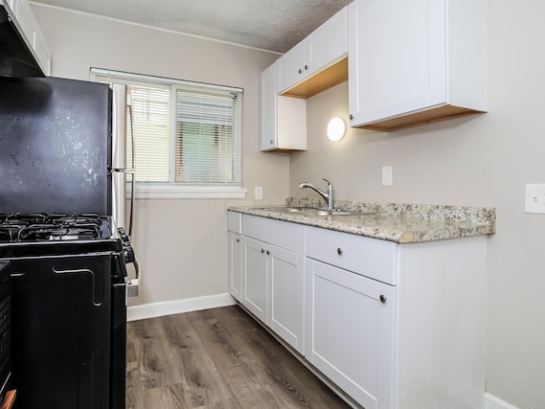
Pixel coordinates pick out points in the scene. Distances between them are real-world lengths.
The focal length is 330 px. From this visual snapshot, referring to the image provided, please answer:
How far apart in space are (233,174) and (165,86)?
92 cm

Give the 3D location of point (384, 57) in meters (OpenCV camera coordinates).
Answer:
(0.55, -0.73, 1.65)

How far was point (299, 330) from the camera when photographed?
1840 mm

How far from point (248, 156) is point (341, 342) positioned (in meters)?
1.90

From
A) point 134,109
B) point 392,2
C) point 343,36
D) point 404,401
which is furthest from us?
point 134,109

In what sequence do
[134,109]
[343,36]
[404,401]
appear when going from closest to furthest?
1. [404,401]
2. [343,36]
3. [134,109]

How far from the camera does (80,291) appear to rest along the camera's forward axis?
0.90 meters

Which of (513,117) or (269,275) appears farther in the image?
(269,275)

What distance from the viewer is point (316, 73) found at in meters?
2.24

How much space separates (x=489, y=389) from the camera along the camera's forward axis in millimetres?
1506

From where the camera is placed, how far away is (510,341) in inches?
56.9

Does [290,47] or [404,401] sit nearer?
[404,401]

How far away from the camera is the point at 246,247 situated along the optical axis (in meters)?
2.54

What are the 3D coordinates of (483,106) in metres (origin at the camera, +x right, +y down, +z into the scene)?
(0.95, -0.44, 1.51)

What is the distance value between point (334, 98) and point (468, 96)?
1169 millimetres

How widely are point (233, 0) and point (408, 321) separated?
7.10ft

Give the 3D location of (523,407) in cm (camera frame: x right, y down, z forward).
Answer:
(105, 85, 141)

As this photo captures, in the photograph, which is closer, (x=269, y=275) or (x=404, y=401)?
(x=404, y=401)

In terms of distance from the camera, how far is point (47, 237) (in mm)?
998

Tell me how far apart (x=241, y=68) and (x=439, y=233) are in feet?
7.61

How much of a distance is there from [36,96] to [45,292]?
123 cm

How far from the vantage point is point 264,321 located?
2.24 m

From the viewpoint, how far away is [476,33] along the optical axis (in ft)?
4.86
